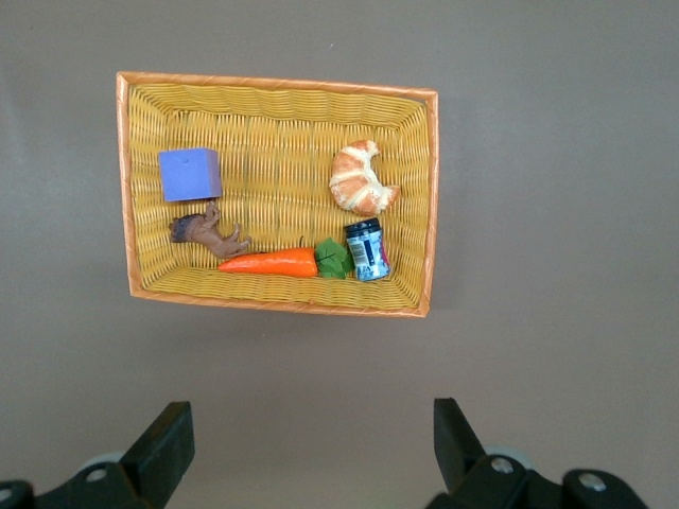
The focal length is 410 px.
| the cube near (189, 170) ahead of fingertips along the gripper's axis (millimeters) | 370 |
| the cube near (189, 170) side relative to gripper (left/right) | left |
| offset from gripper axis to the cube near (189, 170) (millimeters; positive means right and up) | -177, 126 |
